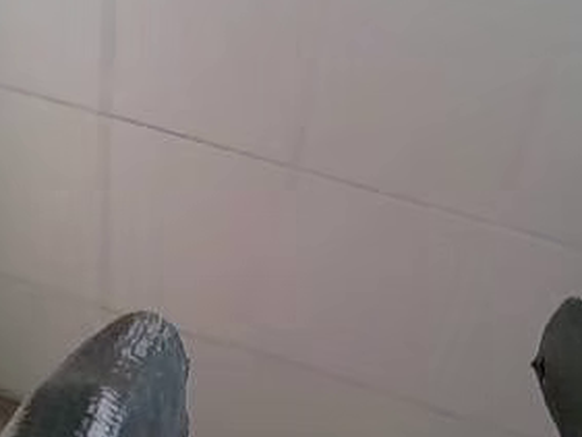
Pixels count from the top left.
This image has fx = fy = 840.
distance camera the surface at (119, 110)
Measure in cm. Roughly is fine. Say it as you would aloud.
seventy-nine centimetres
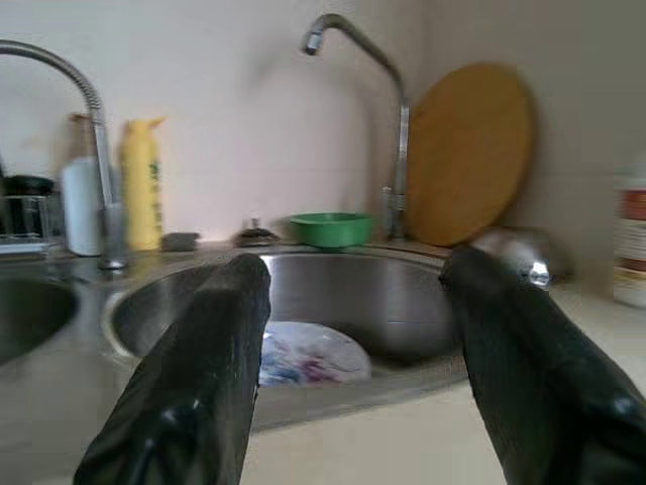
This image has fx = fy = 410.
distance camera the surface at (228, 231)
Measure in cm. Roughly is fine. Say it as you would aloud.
sixty-seven centimetres
